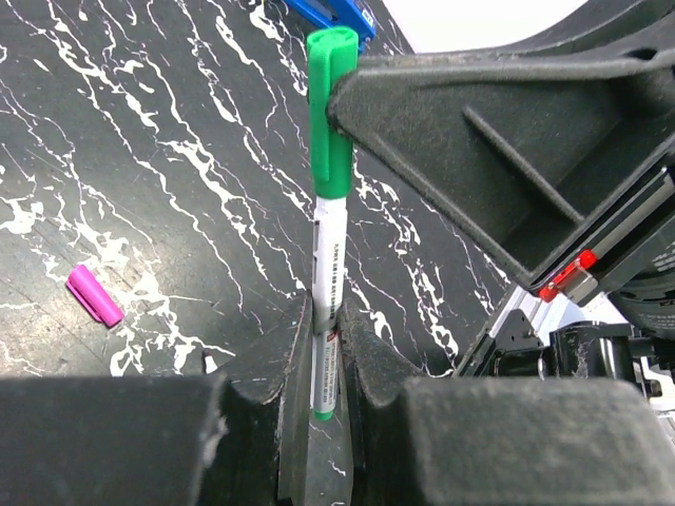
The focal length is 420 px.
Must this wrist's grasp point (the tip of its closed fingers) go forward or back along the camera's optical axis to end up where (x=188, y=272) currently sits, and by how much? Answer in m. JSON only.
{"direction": "forward", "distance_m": 0.152}

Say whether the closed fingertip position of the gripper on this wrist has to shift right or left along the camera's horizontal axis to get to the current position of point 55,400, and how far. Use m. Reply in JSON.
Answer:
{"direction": "left", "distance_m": 0.021}

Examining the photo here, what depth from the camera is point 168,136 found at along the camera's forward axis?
1.062ft

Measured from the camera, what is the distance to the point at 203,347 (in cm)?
29.1

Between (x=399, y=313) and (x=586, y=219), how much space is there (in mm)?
301

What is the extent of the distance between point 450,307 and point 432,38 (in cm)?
39.3

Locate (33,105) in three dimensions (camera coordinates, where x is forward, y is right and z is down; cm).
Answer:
(27.4, -19.9, -10.0)

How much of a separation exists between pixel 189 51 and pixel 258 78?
0.219 feet

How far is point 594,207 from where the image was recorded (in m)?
0.117

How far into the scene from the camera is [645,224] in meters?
0.122

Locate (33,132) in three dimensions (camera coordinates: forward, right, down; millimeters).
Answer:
(269, -195, -81)

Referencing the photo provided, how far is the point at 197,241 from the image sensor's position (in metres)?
0.313

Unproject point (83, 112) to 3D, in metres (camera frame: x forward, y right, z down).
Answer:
(0.292, -0.175, -0.102)

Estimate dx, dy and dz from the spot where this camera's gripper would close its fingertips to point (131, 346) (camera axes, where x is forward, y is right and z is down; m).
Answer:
(0.115, -0.126, 0.039)

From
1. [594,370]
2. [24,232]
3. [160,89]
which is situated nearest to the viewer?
[24,232]

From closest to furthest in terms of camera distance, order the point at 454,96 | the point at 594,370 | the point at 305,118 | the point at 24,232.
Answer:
the point at 454,96 < the point at 24,232 < the point at 594,370 < the point at 305,118

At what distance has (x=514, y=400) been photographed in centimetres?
3.3

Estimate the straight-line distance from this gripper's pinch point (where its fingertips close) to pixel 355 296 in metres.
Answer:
0.238

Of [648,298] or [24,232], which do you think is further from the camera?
[24,232]

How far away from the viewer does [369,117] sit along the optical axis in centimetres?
10.0

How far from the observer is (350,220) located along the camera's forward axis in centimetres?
41.0

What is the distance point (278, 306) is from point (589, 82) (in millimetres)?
266

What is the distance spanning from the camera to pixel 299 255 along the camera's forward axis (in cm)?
36.2

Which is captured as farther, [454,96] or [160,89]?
[160,89]

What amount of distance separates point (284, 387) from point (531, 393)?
0.049m

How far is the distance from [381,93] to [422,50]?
0.568m

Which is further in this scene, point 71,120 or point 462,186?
point 71,120
